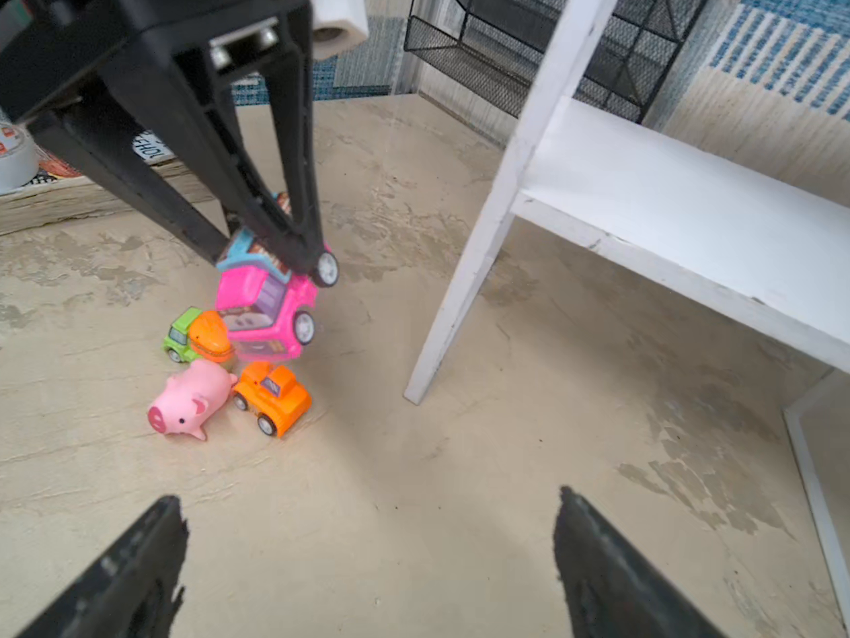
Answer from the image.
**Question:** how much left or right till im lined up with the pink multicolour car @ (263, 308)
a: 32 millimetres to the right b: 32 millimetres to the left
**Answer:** b: 32 millimetres to the left

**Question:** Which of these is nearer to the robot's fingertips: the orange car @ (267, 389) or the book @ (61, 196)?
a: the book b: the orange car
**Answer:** b: the orange car

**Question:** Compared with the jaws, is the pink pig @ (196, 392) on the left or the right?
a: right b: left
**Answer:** b: left

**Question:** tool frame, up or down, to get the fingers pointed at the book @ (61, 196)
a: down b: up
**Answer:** a: down

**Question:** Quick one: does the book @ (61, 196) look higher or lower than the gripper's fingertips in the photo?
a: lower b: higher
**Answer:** b: higher

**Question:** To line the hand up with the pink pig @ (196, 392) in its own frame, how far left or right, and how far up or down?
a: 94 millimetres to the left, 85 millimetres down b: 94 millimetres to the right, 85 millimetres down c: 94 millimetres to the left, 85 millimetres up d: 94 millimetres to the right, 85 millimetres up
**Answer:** a: 94 millimetres to the left, 85 millimetres down

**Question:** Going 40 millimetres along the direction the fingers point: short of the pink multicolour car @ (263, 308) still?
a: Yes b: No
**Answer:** a: Yes

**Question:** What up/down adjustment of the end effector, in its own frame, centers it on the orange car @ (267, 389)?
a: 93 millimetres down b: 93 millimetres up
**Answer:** a: 93 millimetres down

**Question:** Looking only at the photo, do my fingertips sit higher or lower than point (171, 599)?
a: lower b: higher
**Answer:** b: higher

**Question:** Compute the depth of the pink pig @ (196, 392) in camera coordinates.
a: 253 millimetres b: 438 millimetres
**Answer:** a: 253 millimetres

